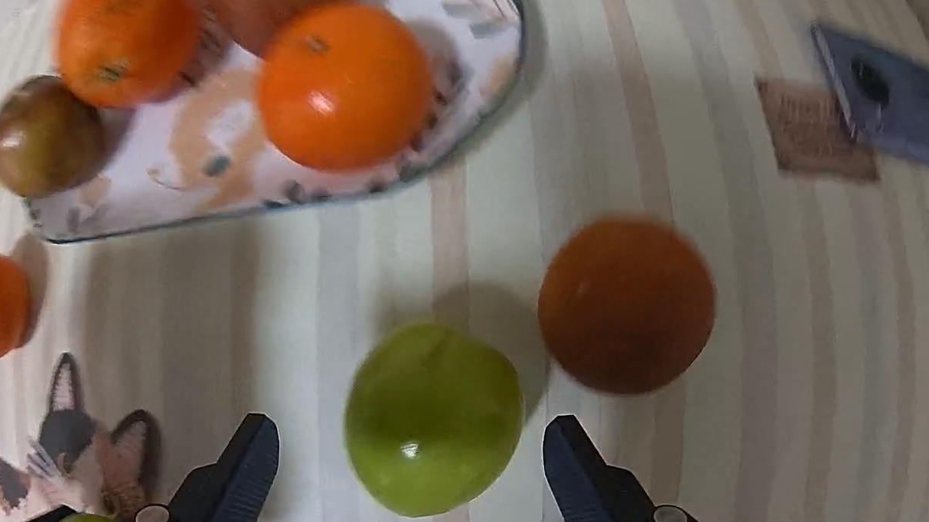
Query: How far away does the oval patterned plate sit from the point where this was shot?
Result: The distance between the camera and the oval patterned plate comes out to 19.3 centimeters.
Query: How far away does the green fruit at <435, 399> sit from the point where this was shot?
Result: The distance between the camera and the green fruit at <435, 399> comes out to 11.8 centimeters.
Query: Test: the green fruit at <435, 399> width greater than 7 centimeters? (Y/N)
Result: N.
